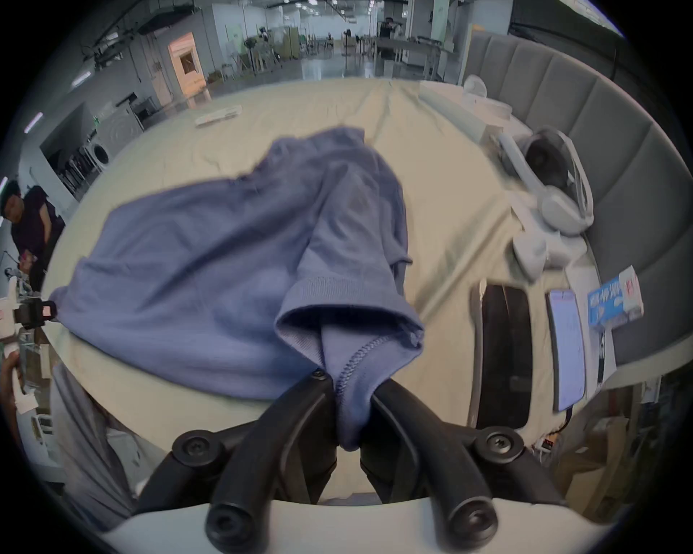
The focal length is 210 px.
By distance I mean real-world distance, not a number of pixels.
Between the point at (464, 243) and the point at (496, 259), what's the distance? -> The vector from the point at (464, 243) to the point at (496, 259) has a length of 1.9 inches.
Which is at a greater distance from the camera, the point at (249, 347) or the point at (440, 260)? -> Of the point at (249, 347) and the point at (440, 260), the one farther from the camera is the point at (440, 260).
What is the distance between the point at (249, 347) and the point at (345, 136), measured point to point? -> Measured in 3D, the distance from the point at (249, 347) to the point at (345, 136) is 12.5 inches.
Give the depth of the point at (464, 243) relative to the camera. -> Seen from the camera, the point at (464, 243) lies at a depth of 8.2 inches.
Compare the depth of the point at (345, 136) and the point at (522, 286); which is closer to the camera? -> From the camera's viewpoint, the closer of the point at (345, 136) and the point at (522, 286) is the point at (522, 286).
